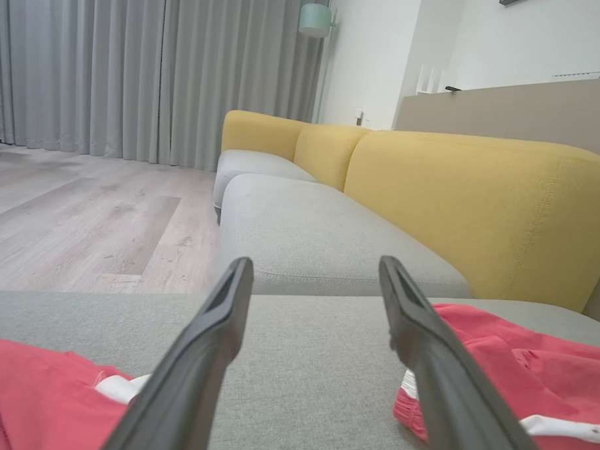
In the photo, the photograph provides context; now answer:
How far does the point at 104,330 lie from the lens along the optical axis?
300 mm

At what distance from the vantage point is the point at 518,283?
2.304 feet

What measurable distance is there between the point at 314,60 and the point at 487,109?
8.620 ft

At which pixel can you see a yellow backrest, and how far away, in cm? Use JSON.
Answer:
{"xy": [484, 200], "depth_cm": 78.9}

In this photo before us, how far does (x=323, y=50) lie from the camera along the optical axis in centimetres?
339.8

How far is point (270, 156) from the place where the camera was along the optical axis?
242.6 cm

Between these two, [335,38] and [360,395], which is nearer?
[360,395]

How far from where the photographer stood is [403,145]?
4.041 feet

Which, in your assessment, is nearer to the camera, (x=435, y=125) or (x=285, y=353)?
(x=285, y=353)

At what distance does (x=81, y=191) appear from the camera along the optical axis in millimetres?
2015

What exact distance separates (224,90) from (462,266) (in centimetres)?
315.6

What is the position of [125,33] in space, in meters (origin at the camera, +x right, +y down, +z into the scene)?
(-1.594, -1.754, 3.017)

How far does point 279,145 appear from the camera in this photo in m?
2.750

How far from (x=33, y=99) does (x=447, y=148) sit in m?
3.632

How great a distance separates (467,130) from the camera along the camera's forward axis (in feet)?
4.304

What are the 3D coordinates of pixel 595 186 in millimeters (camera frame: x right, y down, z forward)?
(641, -85, 656)

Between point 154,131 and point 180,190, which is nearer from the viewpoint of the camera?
point 180,190

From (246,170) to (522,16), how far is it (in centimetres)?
145.2
